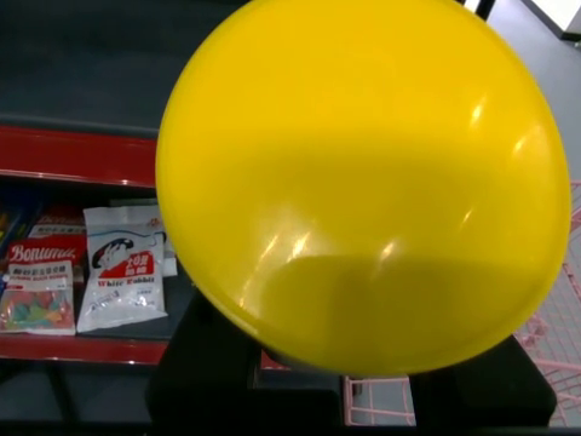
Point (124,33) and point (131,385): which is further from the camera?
Point (131,385).
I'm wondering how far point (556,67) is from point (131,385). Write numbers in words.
Three hundred twenty-seven centimetres.
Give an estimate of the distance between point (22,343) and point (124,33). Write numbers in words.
Fifty-one centimetres.
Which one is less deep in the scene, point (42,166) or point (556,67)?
Point (42,166).
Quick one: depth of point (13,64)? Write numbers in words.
Thirty-eight centimetres.
